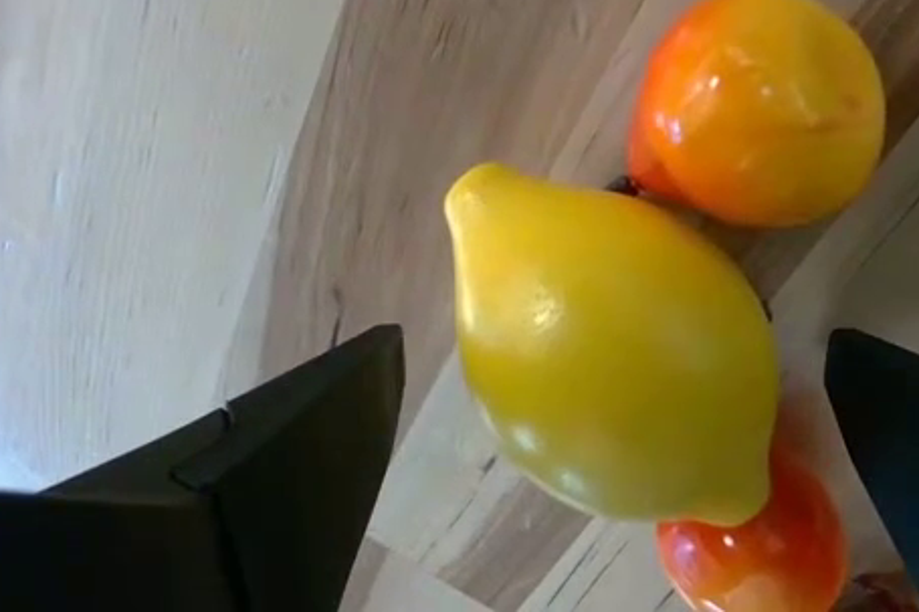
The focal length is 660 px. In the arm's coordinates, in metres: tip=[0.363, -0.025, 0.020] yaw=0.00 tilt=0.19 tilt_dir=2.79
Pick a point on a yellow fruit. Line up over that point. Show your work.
Yellow fruit: pixel (617, 342)
Going straight down, the gripper lands at: (616, 368)
Offset right in the picture: about 0.002 m
Offset up in the picture: about 0.015 m
Picture right, in the arm's axes = (cos(yaw), sin(yaw)) = (cos(0.00), sin(0.00)) = (1.000, 0.000)
Picture up, in the arm's axes = (-sin(yaw), cos(yaw)) = (0.000, 1.000)
Move = offset right * picture right + offset up * picture up = 0.002 * (1.000, 0.000) + 0.015 * (0.000, 1.000) = (0.002, 0.015) m
New position = tip + move = (0.363, -0.025) + (0.002, 0.015) = (0.365, -0.010) m
Length of the move = sqrt(0.002^2 + 0.015^2) = 0.015 m
Lined up before moving (within 0.02 m)? 0.015 < 0.02, so yes
